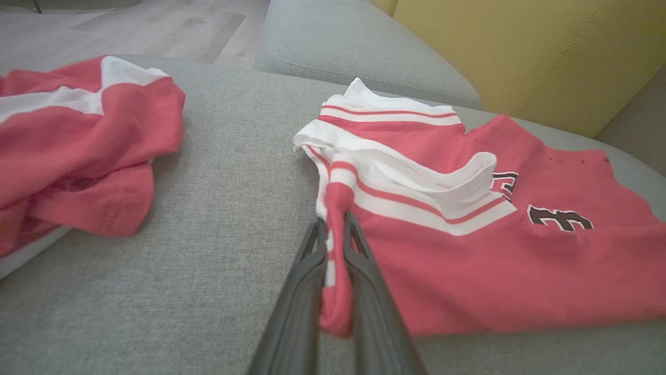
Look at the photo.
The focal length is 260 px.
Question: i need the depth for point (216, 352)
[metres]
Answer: About 0.115 m from the camera.

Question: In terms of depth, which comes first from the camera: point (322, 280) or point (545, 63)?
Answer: Point (322, 280).

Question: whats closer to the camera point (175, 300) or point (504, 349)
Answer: Point (175, 300) is in front.

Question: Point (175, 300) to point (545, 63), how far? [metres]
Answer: Straight line: 0.768 m.

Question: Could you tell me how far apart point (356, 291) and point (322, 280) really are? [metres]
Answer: The distance is about 0.011 m.

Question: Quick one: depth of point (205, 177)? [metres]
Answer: Looks like 0.178 m.

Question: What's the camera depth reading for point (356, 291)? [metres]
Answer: Depth: 0.072 m.

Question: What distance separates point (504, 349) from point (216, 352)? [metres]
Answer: They're about 0.159 m apart.

